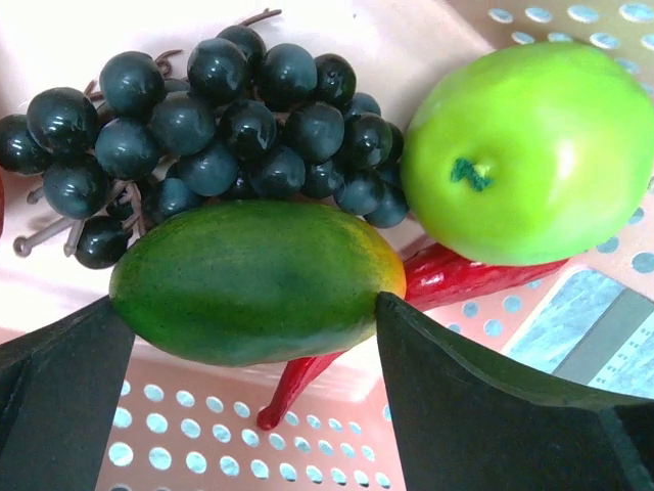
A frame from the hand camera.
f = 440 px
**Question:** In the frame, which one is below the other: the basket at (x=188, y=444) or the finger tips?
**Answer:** The basket at (x=188, y=444)

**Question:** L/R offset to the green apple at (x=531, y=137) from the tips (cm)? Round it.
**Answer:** 8 centimeters to the right

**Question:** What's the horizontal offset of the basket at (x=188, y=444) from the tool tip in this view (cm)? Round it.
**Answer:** 3 centimeters to the left

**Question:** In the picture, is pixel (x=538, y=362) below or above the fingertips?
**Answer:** Below

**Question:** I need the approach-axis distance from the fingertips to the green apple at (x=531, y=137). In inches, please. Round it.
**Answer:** About 1 inch

